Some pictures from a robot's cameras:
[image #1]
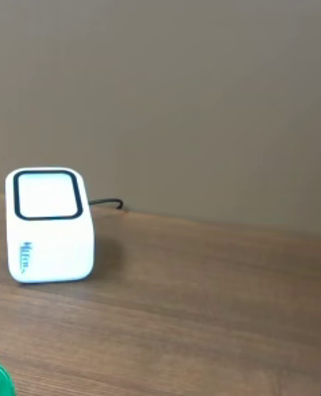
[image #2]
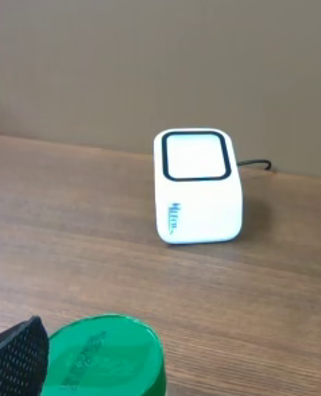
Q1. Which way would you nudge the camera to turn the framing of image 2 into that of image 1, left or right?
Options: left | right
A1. right

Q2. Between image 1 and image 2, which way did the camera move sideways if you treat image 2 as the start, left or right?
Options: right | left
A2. right

